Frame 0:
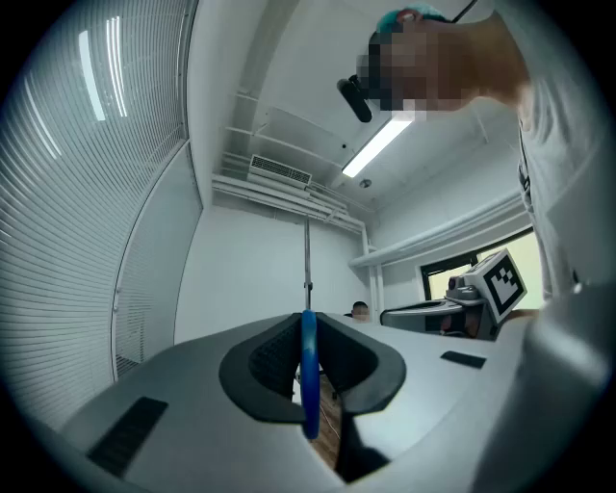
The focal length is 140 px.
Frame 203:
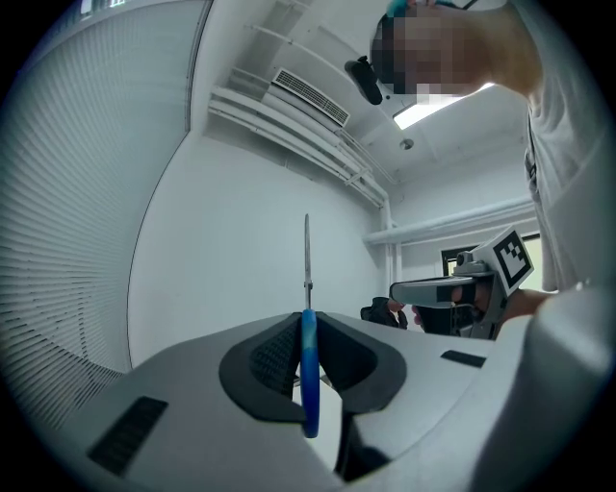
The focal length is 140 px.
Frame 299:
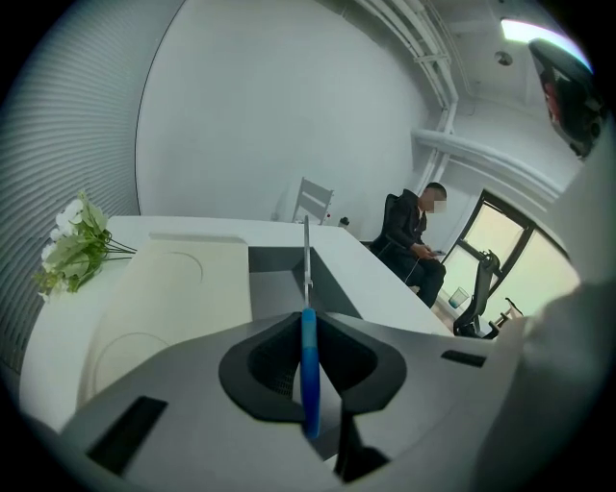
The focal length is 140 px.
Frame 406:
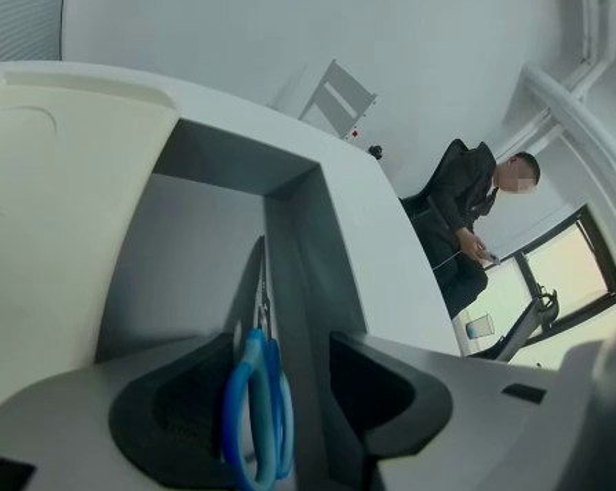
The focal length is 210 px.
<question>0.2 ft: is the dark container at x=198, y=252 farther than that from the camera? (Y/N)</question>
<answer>Y</answer>
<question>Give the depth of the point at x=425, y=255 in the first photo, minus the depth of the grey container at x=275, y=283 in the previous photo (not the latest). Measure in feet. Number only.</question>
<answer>6.2</answer>
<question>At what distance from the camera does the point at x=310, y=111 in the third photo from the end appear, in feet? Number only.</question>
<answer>4.0</answer>
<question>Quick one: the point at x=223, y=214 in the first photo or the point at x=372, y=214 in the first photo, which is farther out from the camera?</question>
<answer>point at x=372, y=214 in the first photo</answer>
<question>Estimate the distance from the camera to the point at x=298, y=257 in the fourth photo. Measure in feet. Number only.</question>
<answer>0.6</answer>
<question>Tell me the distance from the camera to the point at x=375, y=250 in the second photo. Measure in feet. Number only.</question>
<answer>8.8</answer>
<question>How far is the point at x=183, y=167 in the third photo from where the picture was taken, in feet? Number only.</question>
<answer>2.6</answer>
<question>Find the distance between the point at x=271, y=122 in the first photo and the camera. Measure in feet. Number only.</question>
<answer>5.5</answer>
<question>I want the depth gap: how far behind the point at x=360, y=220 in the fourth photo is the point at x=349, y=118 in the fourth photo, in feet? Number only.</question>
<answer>1.7</answer>
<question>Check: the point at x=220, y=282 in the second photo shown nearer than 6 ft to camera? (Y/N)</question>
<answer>Y</answer>
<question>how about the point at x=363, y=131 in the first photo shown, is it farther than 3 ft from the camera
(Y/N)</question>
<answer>Y</answer>
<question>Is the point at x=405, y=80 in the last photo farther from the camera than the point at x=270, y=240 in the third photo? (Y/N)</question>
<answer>Y</answer>
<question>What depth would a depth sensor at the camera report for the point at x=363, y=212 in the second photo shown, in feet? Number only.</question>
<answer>8.6</answer>
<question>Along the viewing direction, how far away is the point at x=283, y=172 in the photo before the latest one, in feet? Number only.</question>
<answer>4.0</answer>
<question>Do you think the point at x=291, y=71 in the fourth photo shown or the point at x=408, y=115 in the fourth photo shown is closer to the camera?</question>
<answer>point at x=291, y=71 in the fourth photo shown</answer>
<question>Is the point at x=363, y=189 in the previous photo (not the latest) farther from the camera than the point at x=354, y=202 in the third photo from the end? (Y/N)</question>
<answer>N</answer>
